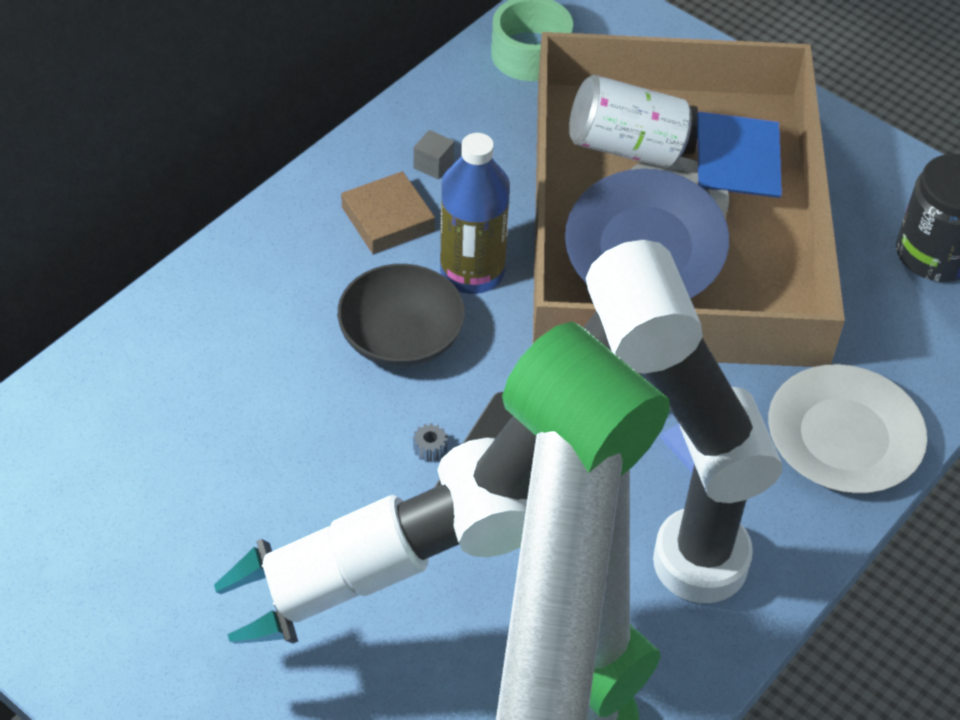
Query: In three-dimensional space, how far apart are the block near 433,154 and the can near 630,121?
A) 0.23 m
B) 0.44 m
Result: A)
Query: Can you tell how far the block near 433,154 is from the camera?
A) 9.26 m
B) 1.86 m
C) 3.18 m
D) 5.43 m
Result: B)
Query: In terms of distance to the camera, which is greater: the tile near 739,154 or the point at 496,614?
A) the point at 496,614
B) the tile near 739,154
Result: B)
